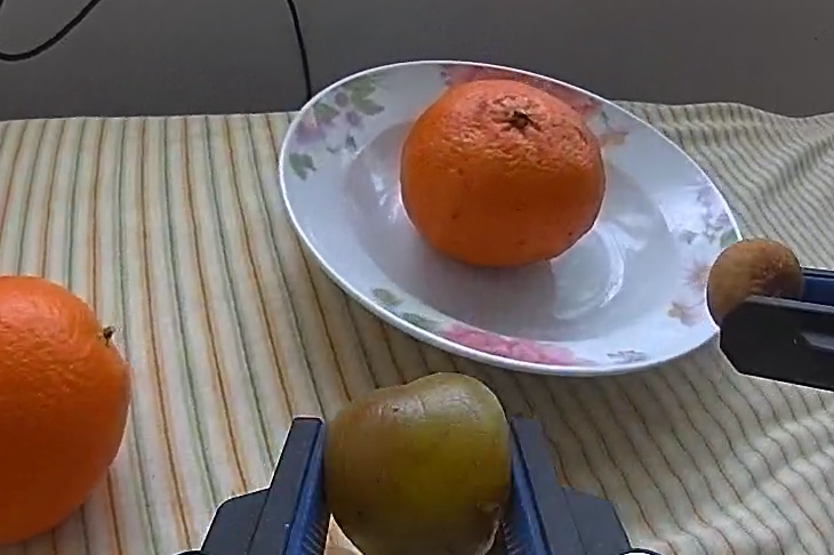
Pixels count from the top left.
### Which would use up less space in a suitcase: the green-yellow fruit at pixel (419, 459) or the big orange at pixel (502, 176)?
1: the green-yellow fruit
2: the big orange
1

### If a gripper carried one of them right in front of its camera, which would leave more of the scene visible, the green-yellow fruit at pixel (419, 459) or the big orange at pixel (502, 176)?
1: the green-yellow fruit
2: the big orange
1

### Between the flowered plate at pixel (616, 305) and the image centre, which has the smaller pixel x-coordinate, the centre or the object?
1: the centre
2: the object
1

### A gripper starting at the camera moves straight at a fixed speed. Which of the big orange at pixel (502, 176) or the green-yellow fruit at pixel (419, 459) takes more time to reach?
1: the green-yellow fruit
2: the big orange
2

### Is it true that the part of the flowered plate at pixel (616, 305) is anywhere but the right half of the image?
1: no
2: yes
1

